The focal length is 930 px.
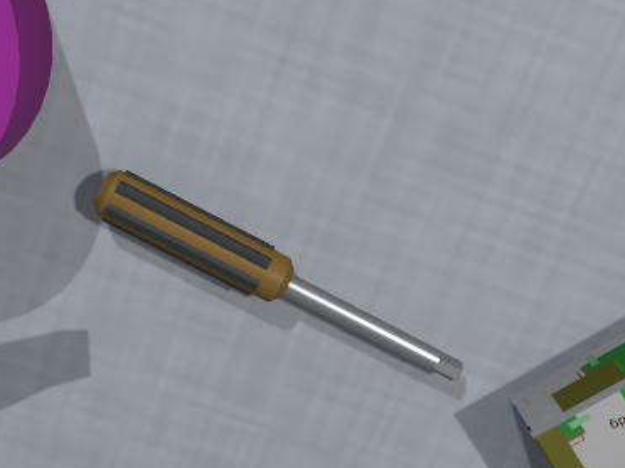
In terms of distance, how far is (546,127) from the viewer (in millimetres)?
335

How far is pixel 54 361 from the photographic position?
0.346 meters

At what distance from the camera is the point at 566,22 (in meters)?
0.326

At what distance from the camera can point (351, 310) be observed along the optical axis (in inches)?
13.18

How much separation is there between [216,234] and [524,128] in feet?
0.375

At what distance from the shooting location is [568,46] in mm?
328

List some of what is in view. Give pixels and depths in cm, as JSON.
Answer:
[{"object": "screwdriver", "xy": [243, 261], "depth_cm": 32.2}]

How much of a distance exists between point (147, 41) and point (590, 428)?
0.667 ft

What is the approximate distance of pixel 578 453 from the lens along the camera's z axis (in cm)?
33.0

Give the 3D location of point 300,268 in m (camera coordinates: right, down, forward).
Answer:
(-0.004, 0.013, 0.343)

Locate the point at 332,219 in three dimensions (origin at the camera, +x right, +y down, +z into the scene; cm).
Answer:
(0.7, -0.5, 33.9)

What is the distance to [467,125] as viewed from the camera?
0.333 m

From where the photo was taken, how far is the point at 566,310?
35.3cm
